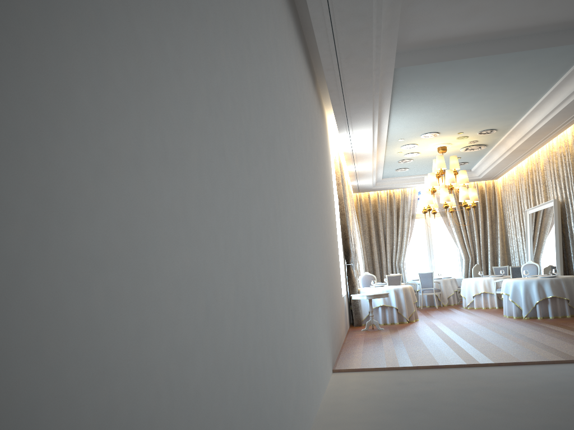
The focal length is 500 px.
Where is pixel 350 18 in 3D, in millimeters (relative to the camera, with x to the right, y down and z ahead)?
(708, -2194, 5535)

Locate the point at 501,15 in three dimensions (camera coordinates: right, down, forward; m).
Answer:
(2.91, -2.71, 6.75)

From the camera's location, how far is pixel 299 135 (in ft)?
17.4

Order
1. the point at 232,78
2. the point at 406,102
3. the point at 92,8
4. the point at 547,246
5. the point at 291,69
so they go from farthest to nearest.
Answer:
the point at 547,246, the point at 406,102, the point at 291,69, the point at 232,78, the point at 92,8

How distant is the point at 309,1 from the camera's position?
5.14m

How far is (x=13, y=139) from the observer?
3.01 ft

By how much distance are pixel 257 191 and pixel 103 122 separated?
68.0 inches

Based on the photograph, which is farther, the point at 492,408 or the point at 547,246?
the point at 547,246

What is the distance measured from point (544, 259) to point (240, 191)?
12.2m

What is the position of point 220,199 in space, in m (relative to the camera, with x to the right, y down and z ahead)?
(-0.29, -0.07, 2.19)

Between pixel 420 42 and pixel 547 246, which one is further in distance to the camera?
pixel 547 246

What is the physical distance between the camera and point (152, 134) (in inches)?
60.5

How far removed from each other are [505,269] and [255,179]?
47.8 ft

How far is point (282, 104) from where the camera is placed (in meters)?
4.26

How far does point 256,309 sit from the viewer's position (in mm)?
2668

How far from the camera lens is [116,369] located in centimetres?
120

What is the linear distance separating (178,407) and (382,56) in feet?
21.0

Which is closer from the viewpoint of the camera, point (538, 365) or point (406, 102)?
point (538, 365)

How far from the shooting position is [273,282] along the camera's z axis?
3185 millimetres

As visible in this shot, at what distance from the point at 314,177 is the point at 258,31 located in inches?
127

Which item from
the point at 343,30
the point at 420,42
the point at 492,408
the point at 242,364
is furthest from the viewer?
the point at 420,42

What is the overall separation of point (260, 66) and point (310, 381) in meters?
2.75

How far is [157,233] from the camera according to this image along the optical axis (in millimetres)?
1504
